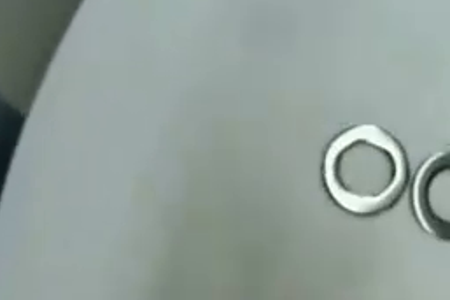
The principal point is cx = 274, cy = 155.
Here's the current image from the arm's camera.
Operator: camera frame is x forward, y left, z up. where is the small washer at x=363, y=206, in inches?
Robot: 5.4, -1.2, -0.8
